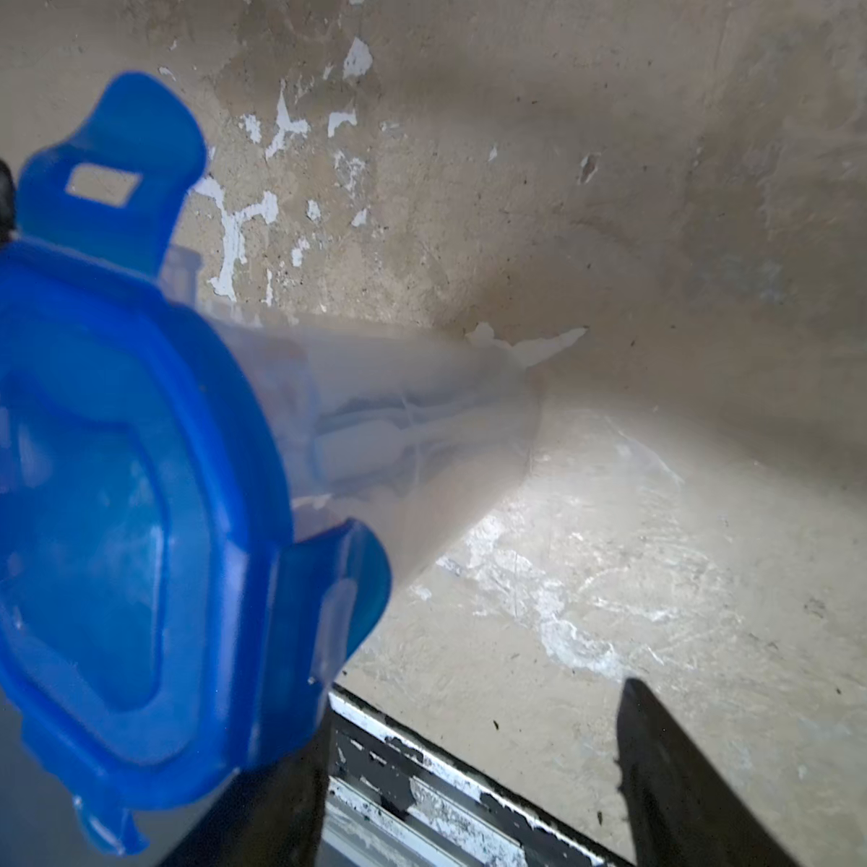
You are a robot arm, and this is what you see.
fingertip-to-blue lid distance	5.6 cm
